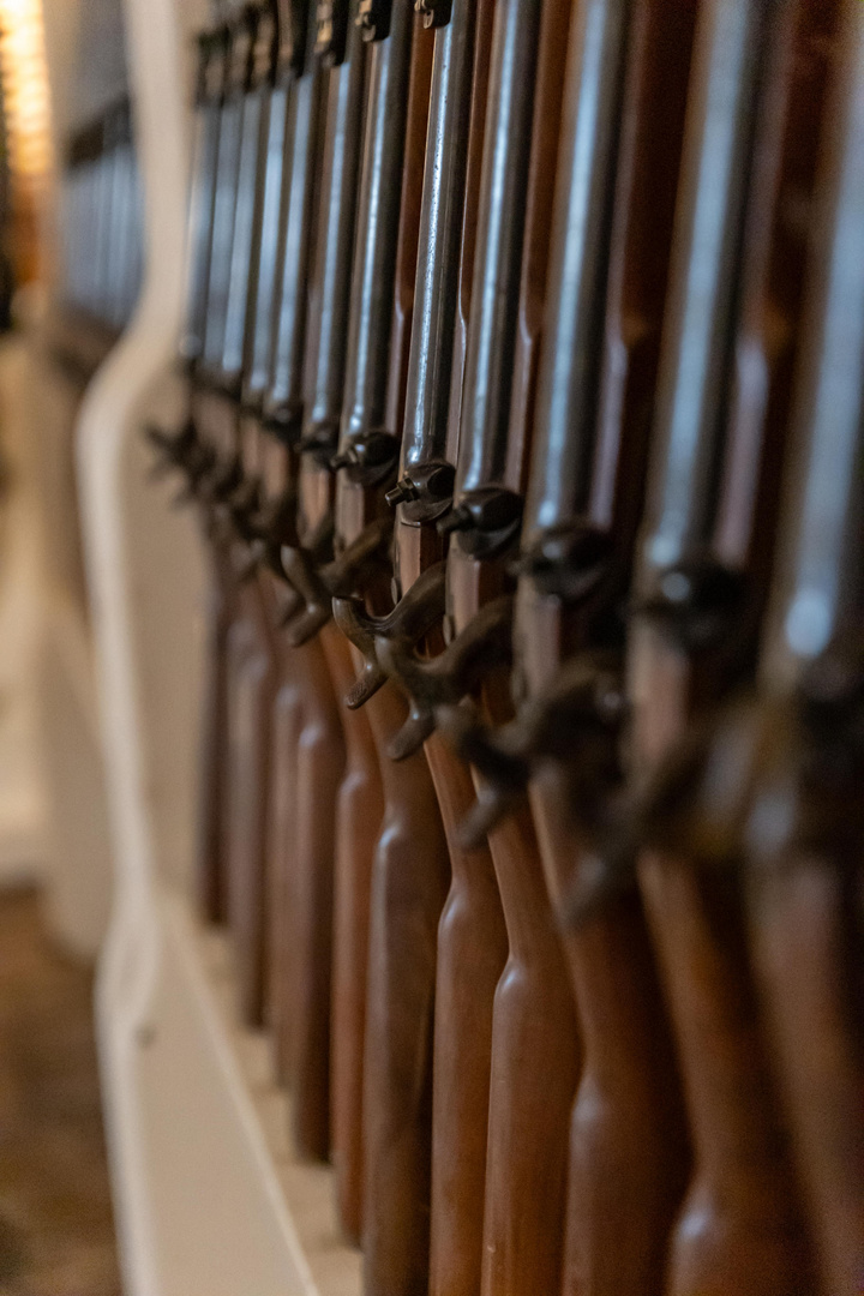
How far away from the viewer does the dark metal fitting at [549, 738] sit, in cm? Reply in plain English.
The depth of the dark metal fitting at [549, 738] is 65.1 centimeters.
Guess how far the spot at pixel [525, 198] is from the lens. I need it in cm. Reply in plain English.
The camera is separated from the spot at pixel [525, 198] by 75.4 centimeters.
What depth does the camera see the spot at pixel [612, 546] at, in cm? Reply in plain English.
The spot at pixel [612, 546] lies at roughly 70.2 centimeters from the camera.
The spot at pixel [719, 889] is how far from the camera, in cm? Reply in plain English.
Seen from the camera, the spot at pixel [719, 889] lies at a depth of 65.5 centimeters.
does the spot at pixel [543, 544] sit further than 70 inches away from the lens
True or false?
False
